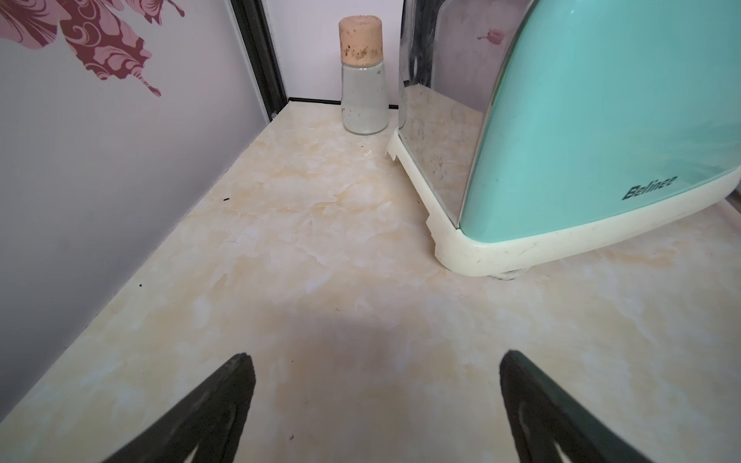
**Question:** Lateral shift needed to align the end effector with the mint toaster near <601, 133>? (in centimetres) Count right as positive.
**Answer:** 11.7

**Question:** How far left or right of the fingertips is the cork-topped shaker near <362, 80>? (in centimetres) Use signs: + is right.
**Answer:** -1.2

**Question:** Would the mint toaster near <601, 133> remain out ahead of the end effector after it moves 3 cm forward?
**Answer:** yes

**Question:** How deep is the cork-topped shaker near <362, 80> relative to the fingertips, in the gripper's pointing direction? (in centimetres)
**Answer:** 29.8

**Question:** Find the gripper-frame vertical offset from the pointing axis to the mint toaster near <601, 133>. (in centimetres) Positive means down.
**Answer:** -6.7

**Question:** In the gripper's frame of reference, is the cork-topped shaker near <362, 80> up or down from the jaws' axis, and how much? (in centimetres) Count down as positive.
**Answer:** -9.1

